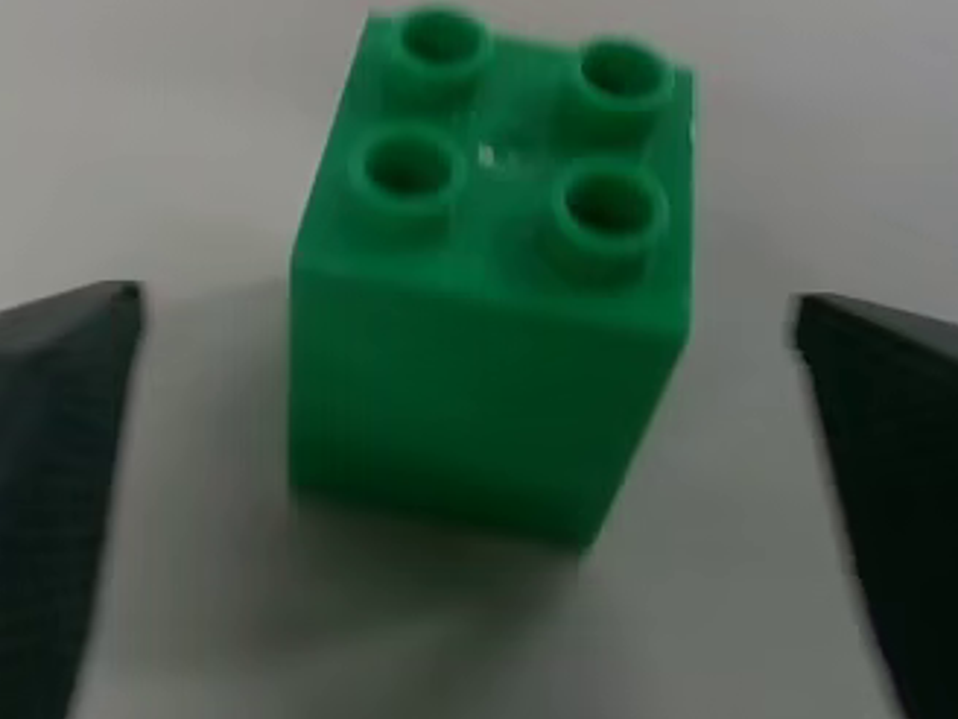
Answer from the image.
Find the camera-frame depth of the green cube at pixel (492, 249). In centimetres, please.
9.5 centimetres
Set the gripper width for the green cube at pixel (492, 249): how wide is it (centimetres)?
3.2 centimetres
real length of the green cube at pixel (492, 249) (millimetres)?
47 millimetres
